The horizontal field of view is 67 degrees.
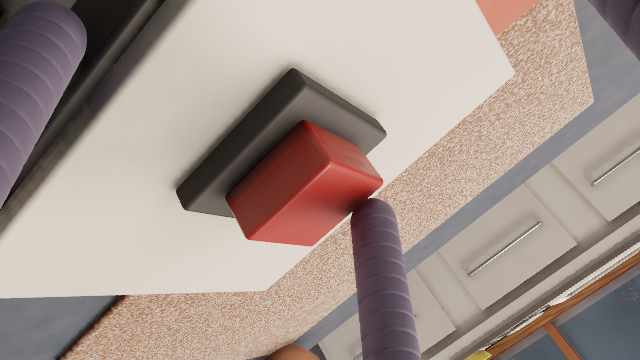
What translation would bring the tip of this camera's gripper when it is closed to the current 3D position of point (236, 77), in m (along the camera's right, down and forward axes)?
(-0.022, 0.004, 0.004)

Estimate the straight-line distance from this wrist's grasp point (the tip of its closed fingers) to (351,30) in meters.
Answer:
0.021

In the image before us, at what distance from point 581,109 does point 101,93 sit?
0.930 meters

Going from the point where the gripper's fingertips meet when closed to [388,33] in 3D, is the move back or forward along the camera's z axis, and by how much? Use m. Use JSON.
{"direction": "forward", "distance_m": 0.023}

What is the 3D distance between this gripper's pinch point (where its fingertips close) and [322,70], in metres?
0.021

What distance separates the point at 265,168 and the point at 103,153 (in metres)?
0.048

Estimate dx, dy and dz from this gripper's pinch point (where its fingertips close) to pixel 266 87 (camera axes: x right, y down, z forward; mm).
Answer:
(-15, 5, 13)

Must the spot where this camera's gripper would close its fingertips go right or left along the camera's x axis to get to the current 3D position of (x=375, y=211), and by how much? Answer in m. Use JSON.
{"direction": "right", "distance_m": 0.021}

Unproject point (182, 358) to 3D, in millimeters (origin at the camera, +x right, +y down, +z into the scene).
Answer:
(-238, 310, 843)

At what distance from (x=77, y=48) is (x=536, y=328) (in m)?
3.041

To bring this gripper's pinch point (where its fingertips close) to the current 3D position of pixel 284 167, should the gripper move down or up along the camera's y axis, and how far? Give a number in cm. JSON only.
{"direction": "down", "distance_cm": 3.0}

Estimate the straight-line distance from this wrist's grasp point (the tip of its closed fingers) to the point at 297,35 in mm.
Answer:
9

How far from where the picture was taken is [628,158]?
1806 mm

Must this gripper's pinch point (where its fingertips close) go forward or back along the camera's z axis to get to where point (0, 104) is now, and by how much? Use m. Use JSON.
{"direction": "back", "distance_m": 0.045}

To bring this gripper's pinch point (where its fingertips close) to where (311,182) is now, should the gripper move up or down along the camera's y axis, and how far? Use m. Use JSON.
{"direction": "down", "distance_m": 0.035}

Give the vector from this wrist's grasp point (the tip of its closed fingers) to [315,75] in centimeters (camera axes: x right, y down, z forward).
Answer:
(0.0, 0.0, 2.1)

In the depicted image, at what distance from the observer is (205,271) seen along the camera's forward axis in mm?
226

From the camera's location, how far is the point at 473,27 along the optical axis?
181 mm

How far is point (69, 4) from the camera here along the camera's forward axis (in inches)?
5.69

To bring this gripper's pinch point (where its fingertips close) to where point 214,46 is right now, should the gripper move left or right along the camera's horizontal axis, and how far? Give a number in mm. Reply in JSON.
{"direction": "left", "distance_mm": 26}
